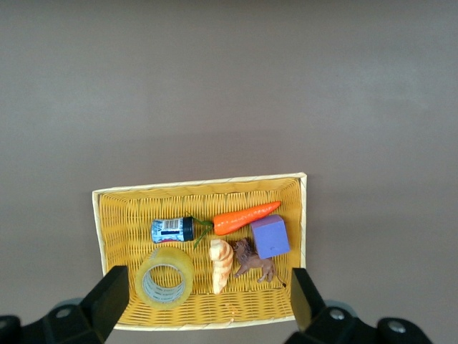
Query: Trimming the image upward from its lower edge, which of the purple block seen at [269, 231] or the tape is the first to be trimmed off?
Result: The tape
Query: Looking from the camera, on which side of the small bottle seen at [174, 229] would you fail to find the purple block seen at [269, 231], left or right?
Result: Left
Query: The tape is smaller than the yellow basket seen at [124, 211] in real life: false or true?
Result: True
Query: If a reach ended at the tape instead of the purple block seen at [269, 231], which way must the arm go to fix it, right or left?
Result: Right
Query: If a gripper carried one of them right in front of its camera, which would leave less of the scene visible, the yellow basket seen at [124, 211] or the purple block seen at [269, 231]?
Result: The yellow basket
